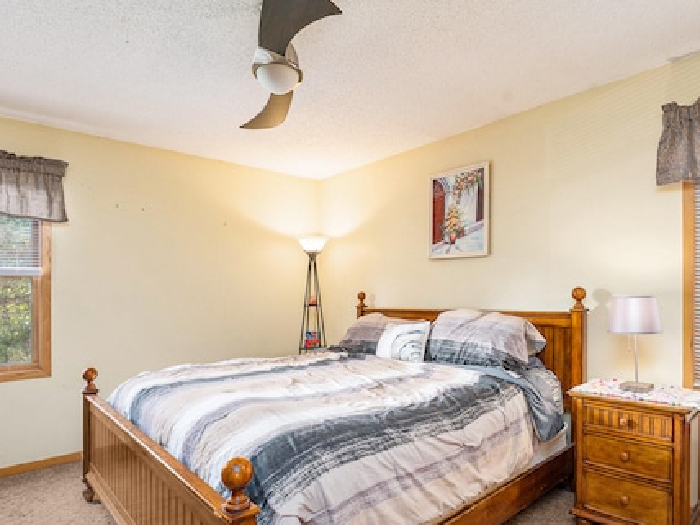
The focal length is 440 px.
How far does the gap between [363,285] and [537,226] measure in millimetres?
1879

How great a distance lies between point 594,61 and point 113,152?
11.6 ft

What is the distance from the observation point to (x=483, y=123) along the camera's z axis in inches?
131

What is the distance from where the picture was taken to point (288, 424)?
62.1 inches

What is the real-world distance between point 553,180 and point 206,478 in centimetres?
266

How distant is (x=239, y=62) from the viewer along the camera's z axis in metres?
2.59

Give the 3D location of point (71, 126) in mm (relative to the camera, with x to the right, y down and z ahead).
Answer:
(-2061, -1000, 3577)

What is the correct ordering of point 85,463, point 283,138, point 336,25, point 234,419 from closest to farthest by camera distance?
point 234,419
point 336,25
point 85,463
point 283,138

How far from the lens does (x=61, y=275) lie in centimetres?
349

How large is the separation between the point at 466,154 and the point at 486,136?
204mm

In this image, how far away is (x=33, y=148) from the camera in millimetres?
3466

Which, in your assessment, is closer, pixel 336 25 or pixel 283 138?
pixel 336 25

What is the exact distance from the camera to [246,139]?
150 inches

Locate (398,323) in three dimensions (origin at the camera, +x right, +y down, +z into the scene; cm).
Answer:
(38, 47, 329)

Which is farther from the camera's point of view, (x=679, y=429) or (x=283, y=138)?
(x=283, y=138)

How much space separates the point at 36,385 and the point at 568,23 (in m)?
4.08

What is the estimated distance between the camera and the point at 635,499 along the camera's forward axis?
6.32ft

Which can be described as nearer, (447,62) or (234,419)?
(234,419)

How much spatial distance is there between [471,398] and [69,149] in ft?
11.3

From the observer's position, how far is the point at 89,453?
2734 millimetres

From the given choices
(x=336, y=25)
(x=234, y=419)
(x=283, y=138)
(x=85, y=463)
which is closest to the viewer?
(x=234, y=419)

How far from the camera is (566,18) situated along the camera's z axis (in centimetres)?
208

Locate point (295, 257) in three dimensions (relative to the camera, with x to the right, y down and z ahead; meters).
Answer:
(-0.56, -0.04, 4.76)
